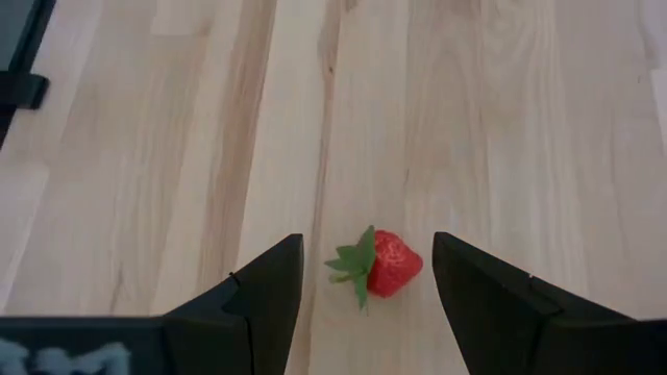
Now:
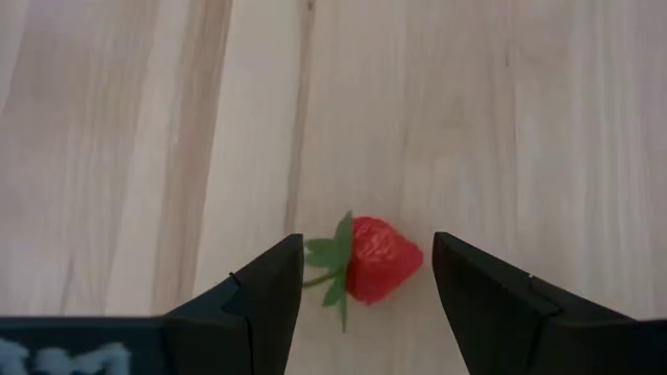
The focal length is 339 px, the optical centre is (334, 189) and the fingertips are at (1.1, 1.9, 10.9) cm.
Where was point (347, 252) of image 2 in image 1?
[370, 254]
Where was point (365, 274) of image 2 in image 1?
[383, 272]
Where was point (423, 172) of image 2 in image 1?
[420, 196]
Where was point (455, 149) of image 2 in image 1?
[444, 178]
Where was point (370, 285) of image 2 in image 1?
[385, 283]
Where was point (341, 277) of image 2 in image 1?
[364, 275]
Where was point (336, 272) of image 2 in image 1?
[360, 271]
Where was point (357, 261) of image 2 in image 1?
[378, 263]
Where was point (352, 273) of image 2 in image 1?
[373, 272]
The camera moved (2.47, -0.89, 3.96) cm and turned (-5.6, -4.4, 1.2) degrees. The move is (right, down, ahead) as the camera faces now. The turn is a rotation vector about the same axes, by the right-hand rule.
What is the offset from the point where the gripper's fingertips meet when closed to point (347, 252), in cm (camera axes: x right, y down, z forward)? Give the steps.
In image 1: (370, 254)
Lens distortion: small
With the camera's turn undone = (370, 254) rotated by (5.6, 4.4, -1.2) degrees = (397, 220)
Parallax in x = 397 - 347 = 50 px
Pixels from centre = 397 - 334 = 63 px
Depth = (focal length * move right - pixels from centre * move ahead) / parallax = (339 * 2.47 - 63 * 3.96) / 50 = (837.33 - 249.48) / 50 = 587.85 / 50 = 11.8 cm
Right of the camera = (x - centre x) * depth / focal length = (347 - 334) * 11.8 / 339 = 0.5 cm
Down from the camera = (y - centre y) * depth / focal length = (252 - 189) * 11.8 / 339 = 2.2 cm
From the fingertips = (right, down, depth) - fingertips = (0.5, 2.2, 11.8) - (1.1, 1.9, 10.9) = (-0.6, 0.3, 0.9) cm
If I closed now, would that point be between the fingertips? maybe
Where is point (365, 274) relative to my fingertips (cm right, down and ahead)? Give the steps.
In image 1: (383, 272)
Lens distortion: small
With the camera's turn undone = (383, 272) rotated by (5.6, 4.4, -1.2) degrees = (410, 237)
Parallax in x = 410 - 365 = 45 px
Pixels from centre = 410 - 334 = 76 px
Depth = (focal length * move right - pixels from centre * move ahead) / parallax = (339 * 2.47 - 76 * 3.96) / 45 = (837.33 - 300.96) / 45 = 536.37 / 45 = 11.9 cm
Right of the camera = (x - centre x) * depth / focal length = (365 - 334) * 11.9 / 339 = 1.1 cm
Down from the camera = (y - centre y) * depth / focal length = (274 - 189) * 11.9 / 339 = 3.0 cm
From the fingertips = (right, down, depth) - fingertips = (1.1, 3.0, 11.9) - (1.1, 1.9, 10.9) = (0.0, 1.1, 1.0) cm
If I closed now, would that point be between the fingertips? maybe
